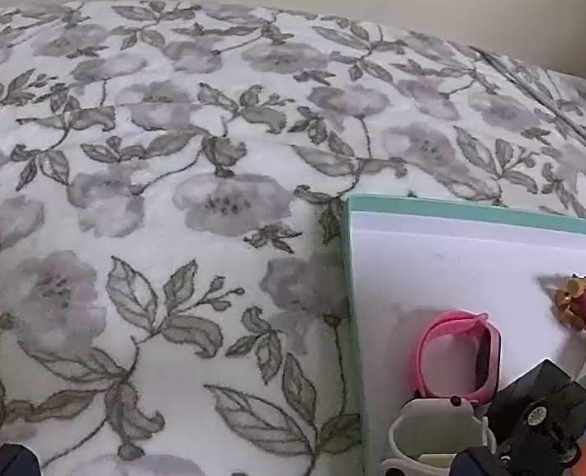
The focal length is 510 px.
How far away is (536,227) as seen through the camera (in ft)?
1.095

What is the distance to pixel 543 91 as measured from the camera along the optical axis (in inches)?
19.66

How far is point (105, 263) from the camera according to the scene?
28.8cm

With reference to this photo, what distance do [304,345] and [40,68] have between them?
1.149 feet

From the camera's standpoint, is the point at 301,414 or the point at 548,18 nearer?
the point at 301,414

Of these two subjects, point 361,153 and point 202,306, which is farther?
point 361,153

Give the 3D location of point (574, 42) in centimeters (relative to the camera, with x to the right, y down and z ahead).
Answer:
(36.1, -26.0, 54.4)

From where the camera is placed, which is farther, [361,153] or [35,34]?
[35,34]

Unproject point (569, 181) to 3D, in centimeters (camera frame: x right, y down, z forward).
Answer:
(24.3, -5.6, 39.8)

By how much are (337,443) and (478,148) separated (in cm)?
27.5

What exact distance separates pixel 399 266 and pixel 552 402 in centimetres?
13.2

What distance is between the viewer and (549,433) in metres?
0.193

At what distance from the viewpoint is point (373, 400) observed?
0.255 m

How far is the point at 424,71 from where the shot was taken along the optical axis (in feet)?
1.542

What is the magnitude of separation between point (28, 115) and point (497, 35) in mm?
514

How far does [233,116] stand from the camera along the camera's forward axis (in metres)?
0.378

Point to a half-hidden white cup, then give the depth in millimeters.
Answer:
[426,443], 227 millimeters

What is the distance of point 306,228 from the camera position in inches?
12.72
